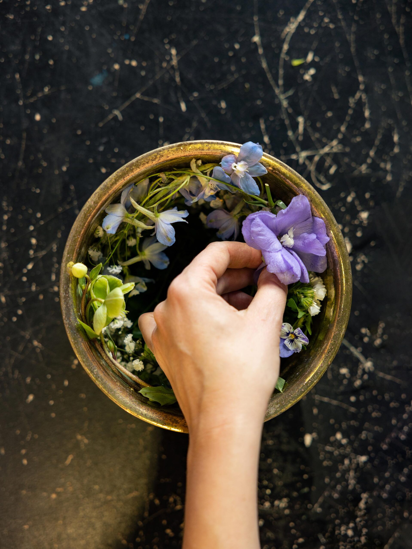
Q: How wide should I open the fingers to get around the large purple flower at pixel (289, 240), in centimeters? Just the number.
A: 6.5
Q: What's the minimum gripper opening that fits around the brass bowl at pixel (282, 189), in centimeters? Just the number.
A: 22.0
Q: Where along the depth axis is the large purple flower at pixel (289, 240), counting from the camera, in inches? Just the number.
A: 14.5
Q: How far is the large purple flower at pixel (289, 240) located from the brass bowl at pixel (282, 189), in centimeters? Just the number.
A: 5.0
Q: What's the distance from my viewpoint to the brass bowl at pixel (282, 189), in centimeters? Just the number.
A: 39.3
